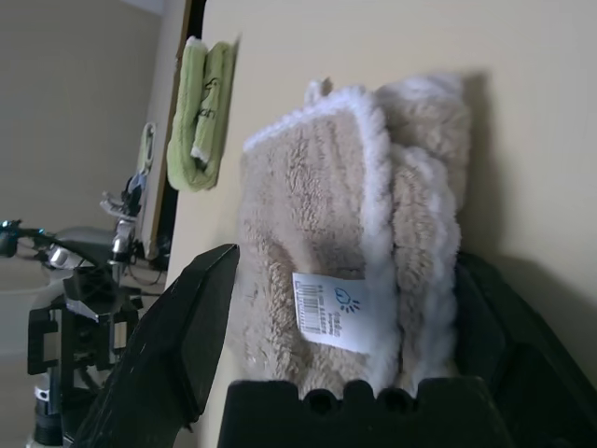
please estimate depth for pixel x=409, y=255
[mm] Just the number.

110

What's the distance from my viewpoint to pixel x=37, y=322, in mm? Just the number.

247

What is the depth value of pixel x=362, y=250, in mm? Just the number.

120

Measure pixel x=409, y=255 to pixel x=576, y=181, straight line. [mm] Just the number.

46

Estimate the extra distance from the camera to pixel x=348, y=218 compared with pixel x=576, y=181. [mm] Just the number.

35

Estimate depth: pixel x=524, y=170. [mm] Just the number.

104

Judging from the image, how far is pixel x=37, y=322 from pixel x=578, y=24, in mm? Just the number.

317

